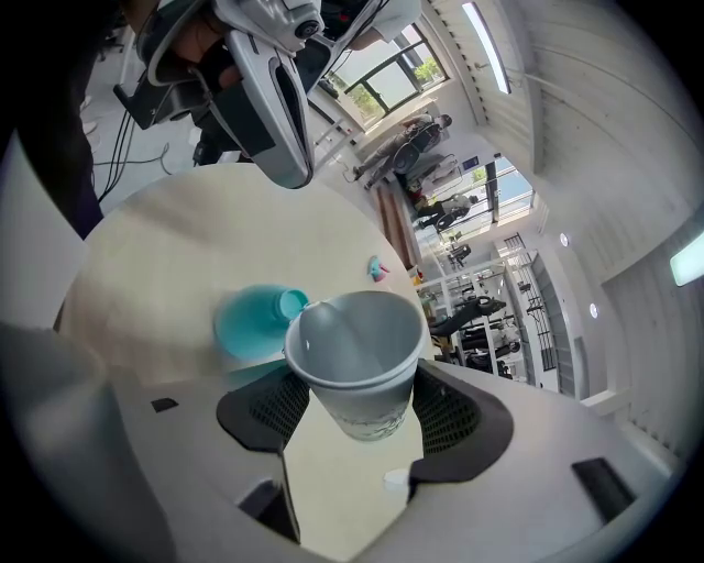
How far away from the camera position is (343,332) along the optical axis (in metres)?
0.103

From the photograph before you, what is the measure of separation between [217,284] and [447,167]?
478.6 cm

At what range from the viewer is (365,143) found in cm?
284.1

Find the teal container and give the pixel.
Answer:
(244, 321)

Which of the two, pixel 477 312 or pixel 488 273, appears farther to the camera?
pixel 488 273

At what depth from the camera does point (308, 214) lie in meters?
0.352

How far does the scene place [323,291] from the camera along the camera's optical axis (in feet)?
1.052

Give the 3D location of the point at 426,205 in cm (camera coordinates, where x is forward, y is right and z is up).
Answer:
(435.4, 192.0, 215.9)

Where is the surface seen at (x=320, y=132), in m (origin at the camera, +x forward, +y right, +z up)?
(2.433, -0.715, 2.732)

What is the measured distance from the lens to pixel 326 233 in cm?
37.9

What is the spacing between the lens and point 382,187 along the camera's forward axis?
337.8 centimetres

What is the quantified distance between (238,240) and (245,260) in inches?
1.32

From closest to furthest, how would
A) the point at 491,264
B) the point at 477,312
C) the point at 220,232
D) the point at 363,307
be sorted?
1. the point at 363,307
2. the point at 220,232
3. the point at 477,312
4. the point at 491,264

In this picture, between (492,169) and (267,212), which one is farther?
(492,169)

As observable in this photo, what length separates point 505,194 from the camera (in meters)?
4.245

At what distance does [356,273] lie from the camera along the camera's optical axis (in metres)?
0.424

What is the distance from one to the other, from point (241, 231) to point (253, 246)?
31 millimetres

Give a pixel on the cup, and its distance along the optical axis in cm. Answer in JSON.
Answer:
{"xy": [358, 334], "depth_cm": 10.4}

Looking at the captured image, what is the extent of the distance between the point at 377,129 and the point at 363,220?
362.5cm
